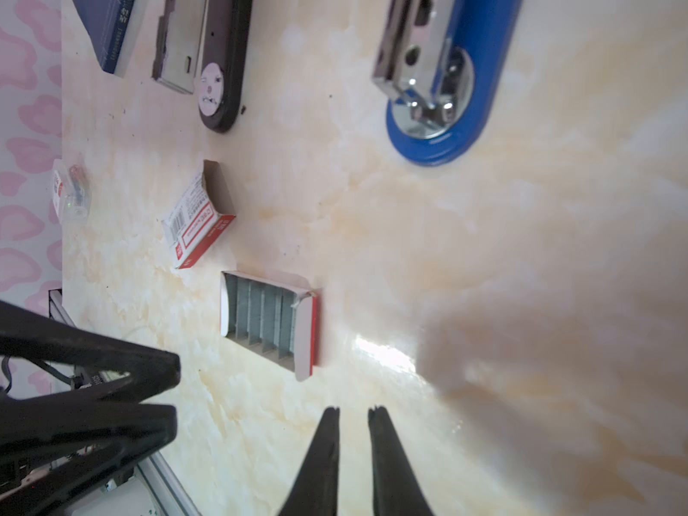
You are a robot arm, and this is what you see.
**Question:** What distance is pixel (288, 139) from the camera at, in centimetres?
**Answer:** 15.5 centimetres.

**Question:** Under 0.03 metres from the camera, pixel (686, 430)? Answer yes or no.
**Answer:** No.

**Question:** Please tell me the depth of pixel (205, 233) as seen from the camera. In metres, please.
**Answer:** 0.190 metres.

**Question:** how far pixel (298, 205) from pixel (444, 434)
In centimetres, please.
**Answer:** 11.6 centimetres.

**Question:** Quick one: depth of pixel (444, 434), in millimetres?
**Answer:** 109 millimetres.

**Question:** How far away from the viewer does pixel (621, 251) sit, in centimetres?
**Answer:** 7.7 centimetres.

